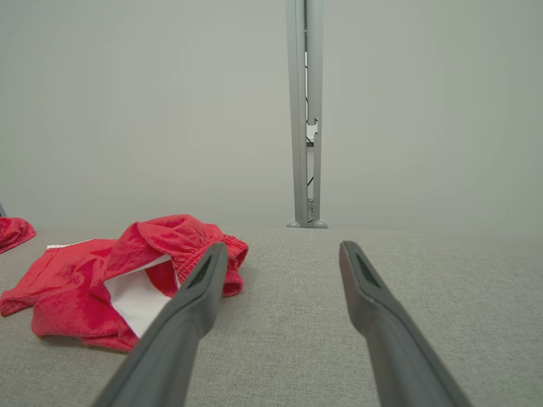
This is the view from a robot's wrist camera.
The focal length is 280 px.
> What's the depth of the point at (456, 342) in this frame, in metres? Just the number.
0.216
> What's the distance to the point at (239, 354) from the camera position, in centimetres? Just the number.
21.6
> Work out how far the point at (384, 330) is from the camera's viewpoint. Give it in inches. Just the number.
2.6
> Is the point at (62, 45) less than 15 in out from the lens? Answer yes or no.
No
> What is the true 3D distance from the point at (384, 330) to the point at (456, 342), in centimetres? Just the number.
21.3
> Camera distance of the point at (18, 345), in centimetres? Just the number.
24.2
